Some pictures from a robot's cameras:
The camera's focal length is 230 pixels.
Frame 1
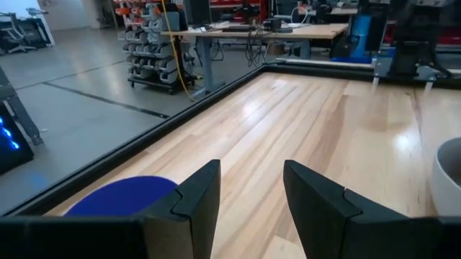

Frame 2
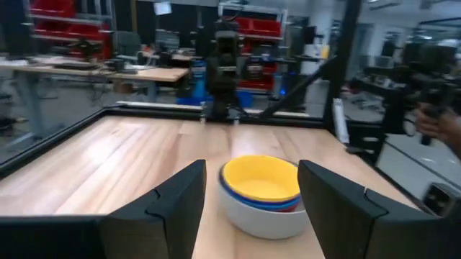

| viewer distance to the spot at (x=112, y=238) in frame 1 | 4 cm |
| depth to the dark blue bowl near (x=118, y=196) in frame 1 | 25 cm |
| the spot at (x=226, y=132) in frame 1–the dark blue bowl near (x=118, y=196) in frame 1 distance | 22 cm |
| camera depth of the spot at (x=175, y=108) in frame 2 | 82 cm |
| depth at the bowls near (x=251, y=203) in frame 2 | 30 cm |
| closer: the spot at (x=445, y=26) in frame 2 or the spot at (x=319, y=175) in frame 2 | the spot at (x=319, y=175) in frame 2 |
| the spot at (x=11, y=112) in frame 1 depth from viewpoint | 194 cm |
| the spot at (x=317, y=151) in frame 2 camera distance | 62 cm |
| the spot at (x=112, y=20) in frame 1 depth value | 551 cm |
